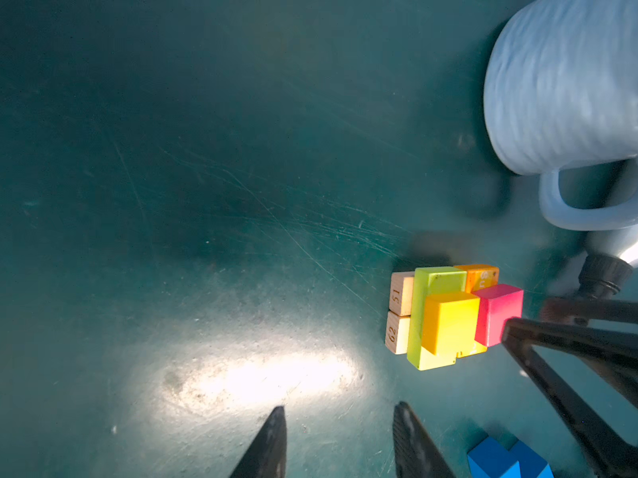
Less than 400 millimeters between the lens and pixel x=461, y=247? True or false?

true

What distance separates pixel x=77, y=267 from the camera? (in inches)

5.0 inches

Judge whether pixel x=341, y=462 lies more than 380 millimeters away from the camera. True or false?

false

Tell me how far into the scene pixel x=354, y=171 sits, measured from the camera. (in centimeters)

16.0 centimeters

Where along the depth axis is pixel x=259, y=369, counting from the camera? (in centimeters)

15.7 centimeters

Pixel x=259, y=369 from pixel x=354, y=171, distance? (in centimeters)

12.2 centimeters

